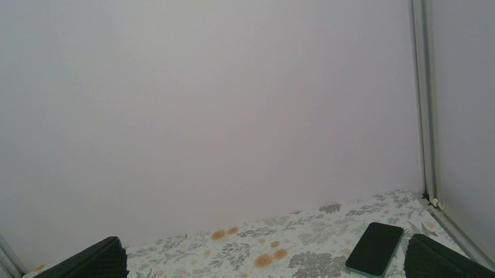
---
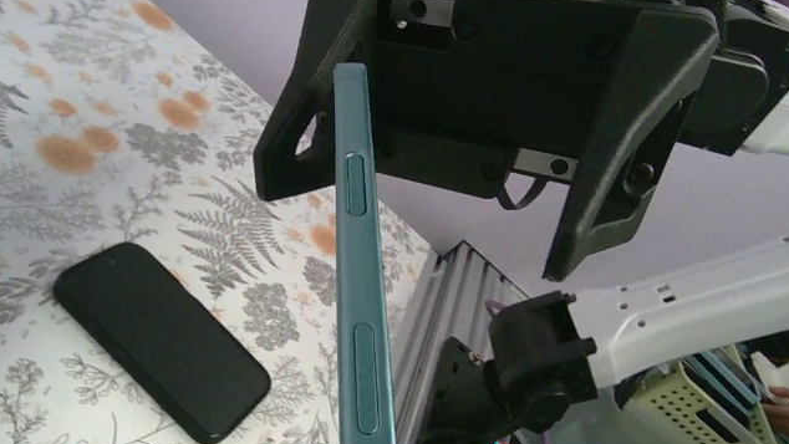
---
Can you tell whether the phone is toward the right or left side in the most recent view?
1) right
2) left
2
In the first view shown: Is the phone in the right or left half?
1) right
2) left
1
